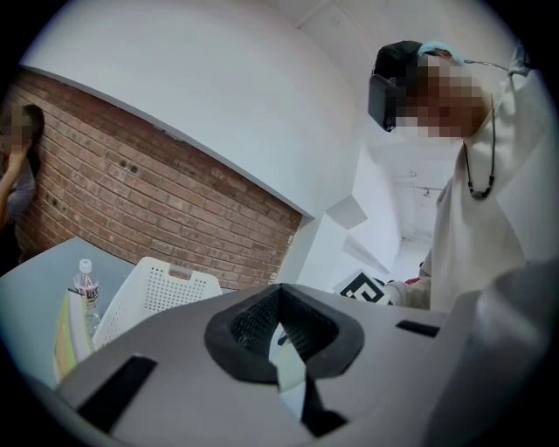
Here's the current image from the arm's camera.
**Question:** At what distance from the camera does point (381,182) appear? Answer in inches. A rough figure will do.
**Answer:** Around 67 in.

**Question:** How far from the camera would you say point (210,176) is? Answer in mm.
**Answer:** Roughly 621 mm.

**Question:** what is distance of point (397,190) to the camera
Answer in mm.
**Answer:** About 2279 mm.

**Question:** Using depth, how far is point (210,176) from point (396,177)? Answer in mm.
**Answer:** approx 3028 mm

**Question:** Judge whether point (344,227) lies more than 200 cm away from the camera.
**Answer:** Nope.

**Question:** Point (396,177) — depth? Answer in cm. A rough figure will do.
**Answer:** I'd say 201 cm.

